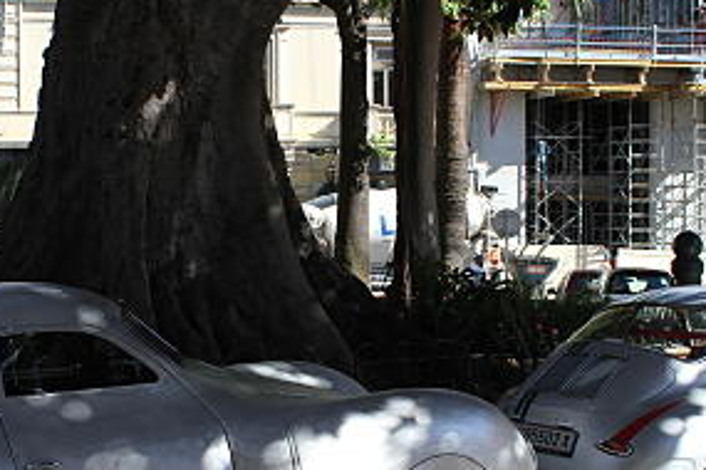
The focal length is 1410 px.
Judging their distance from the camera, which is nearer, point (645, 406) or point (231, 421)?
point (231, 421)

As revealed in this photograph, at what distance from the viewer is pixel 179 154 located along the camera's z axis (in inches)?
373

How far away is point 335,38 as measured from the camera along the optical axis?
4744cm

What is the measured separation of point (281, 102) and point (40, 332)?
40.7 meters

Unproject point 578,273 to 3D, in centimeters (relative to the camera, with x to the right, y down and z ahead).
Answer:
(377, 65, 2392)

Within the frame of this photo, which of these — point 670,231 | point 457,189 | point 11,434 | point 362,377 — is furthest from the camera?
point 670,231

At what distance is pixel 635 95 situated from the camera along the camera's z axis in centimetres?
4527

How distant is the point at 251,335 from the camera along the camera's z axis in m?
9.50

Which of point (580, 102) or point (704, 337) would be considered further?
point (580, 102)

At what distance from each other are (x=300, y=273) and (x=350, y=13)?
12.2 metres

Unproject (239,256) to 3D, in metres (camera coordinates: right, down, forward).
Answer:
(-0.79, 0.15, 9.80)

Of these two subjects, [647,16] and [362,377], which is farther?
[647,16]

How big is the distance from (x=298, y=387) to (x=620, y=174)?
41.1 metres

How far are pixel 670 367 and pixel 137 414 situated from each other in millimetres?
3761

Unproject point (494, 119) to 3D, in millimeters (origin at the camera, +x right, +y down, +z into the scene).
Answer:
(4474, -3653, 45513)

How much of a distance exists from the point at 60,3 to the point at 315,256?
11.1 feet

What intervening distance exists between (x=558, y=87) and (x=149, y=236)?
36.4 metres

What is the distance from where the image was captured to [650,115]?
153 feet

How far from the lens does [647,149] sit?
46.5 m

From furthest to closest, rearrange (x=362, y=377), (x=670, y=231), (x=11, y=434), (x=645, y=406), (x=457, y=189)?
(x=670, y=231) > (x=457, y=189) > (x=362, y=377) > (x=645, y=406) > (x=11, y=434)

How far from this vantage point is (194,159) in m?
9.60

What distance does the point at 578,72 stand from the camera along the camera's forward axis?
4492 centimetres

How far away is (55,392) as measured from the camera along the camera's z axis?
6.20 meters
